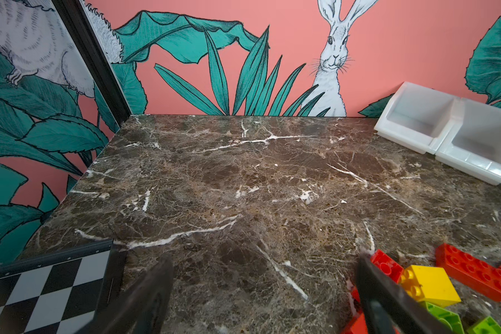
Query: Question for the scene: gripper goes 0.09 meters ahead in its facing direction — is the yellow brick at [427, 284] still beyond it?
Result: no
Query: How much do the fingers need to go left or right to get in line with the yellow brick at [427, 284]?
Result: Approximately 18.7 centimeters right.
